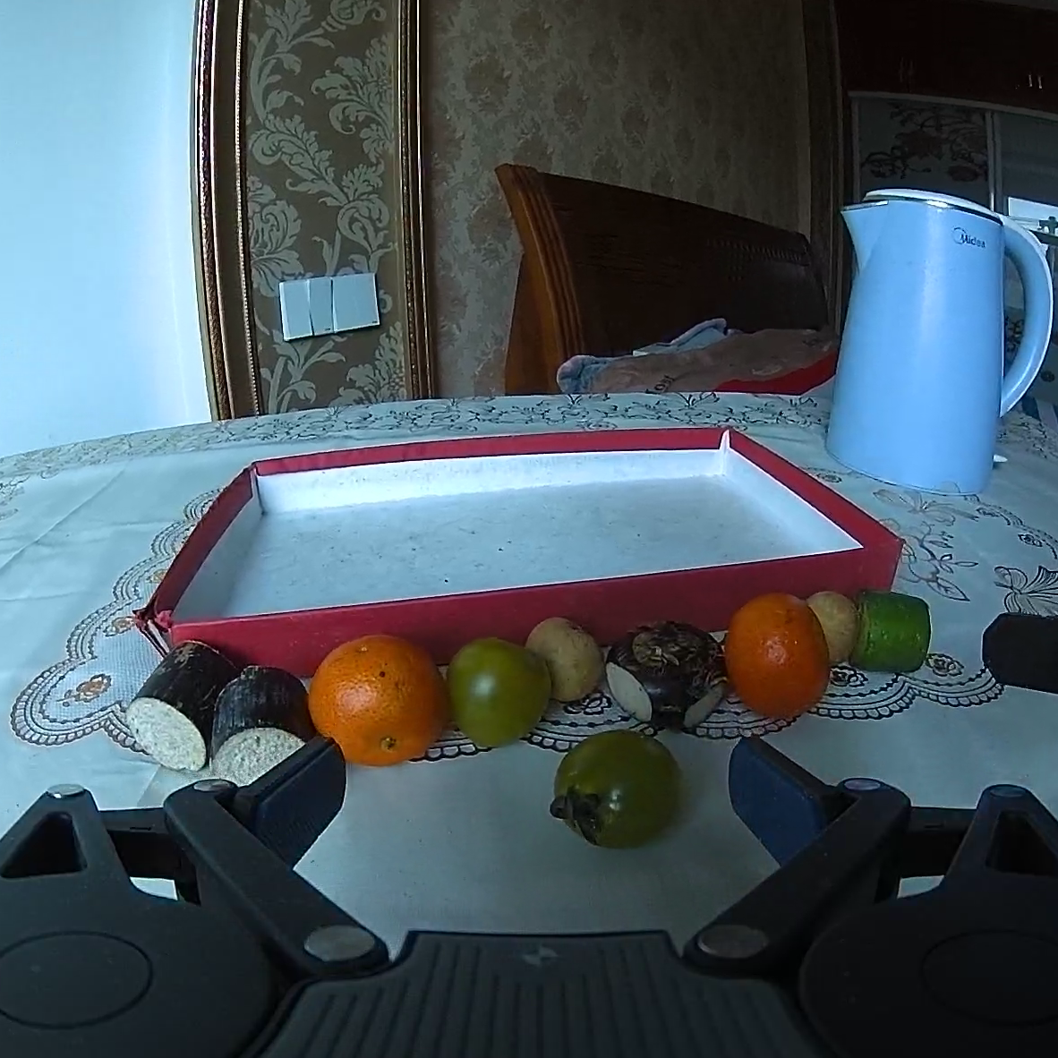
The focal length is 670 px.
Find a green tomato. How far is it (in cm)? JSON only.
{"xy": [617, 787], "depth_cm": 16.5}
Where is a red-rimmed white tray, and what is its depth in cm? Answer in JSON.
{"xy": [438, 544], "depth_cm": 34.9}
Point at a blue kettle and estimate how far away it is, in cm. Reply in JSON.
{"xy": [925, 391], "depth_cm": 42.2}
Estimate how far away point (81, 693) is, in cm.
22.9
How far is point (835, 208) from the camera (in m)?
2.53
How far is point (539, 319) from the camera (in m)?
1.22
